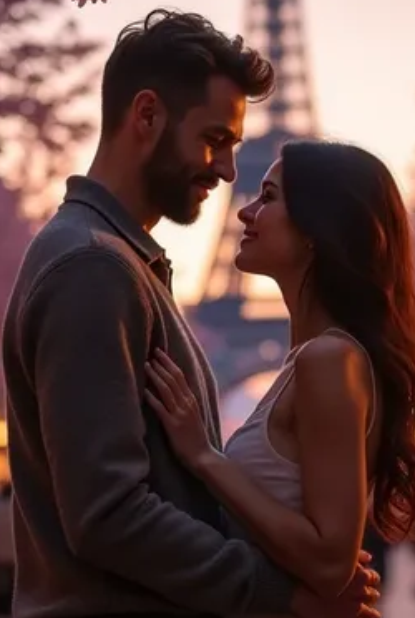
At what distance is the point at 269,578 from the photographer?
389 centimetres

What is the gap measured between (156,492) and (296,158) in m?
0.65

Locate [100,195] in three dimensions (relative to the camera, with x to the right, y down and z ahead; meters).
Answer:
(-0.18, -0.19, 4.08)

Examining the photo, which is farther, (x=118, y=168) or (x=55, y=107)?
(x=55, y=107)

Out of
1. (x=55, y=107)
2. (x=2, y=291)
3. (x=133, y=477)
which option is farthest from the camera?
(x=2, y=291)

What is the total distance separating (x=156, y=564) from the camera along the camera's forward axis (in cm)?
376

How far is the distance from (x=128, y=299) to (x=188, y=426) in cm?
23

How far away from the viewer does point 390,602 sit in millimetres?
36016

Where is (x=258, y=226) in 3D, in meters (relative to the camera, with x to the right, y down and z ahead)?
(0.09, -0.14, 4.20)

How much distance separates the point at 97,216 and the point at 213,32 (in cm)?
37

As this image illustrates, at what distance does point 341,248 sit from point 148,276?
349mm

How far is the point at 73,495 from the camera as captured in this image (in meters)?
3.77

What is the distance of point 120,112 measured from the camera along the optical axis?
4.06 meters

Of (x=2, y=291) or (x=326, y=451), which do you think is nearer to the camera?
(x=326, y=451)

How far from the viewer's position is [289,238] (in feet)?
13.7

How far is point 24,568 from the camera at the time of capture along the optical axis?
4001mm

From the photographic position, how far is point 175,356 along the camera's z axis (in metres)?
4.07

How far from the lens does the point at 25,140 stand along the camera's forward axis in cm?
2891

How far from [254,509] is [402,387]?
1.36ft

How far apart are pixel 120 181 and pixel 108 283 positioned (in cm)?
29

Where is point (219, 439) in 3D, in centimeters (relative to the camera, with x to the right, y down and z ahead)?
(2, 23, 432)

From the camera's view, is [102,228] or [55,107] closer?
[102,228]

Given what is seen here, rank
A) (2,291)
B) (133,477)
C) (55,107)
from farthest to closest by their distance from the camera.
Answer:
(2,291), (55,107), (133,477)
